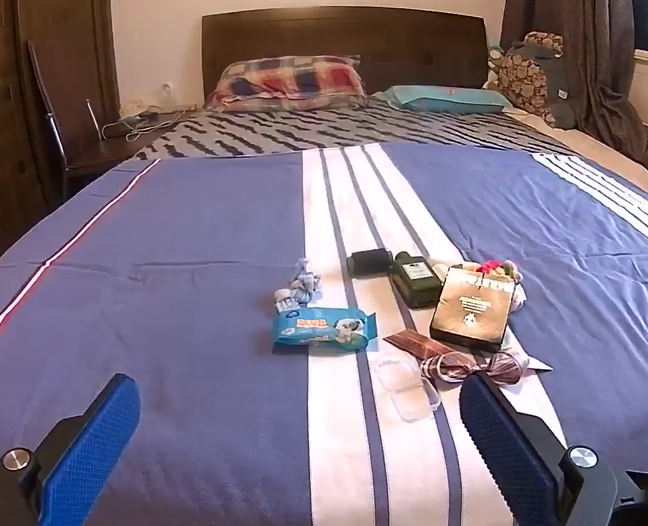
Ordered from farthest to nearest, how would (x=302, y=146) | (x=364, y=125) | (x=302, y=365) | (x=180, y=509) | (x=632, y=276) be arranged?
(x=364, y=125) > (x=302, y=146) > (x=632, y=276) > (x=302, y=365) > (x=180, y=509)

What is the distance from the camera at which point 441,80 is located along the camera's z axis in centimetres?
181.7

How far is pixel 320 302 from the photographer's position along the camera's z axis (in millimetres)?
418

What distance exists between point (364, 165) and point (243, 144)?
1.406ft

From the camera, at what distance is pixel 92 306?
1.332 feet

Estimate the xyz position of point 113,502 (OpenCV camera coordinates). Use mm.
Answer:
(-152, 177, 219)

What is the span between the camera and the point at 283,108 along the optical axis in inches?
59.65

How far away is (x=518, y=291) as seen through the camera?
0.388 meters

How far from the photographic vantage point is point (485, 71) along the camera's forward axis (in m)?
1.792

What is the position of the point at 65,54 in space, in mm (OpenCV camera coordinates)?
(-1164, -963, 1317)

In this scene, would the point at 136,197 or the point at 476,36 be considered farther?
the point at 476,36

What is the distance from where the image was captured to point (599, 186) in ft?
2.579

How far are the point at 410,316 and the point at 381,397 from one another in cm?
11.5

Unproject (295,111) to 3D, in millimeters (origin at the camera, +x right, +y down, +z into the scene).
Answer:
(-112, -620, 1518)

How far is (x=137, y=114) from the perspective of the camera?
184.0 centimetres

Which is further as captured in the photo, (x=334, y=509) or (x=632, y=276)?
(x=632, y=276)

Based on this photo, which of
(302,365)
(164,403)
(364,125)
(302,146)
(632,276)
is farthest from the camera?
(364,125)

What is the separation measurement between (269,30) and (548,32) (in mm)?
1403

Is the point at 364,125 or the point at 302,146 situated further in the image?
the point at 364,125

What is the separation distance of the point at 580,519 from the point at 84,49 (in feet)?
7.260

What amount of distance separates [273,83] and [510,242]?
1.314m

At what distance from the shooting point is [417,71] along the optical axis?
1795 mm

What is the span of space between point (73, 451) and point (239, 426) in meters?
0.231
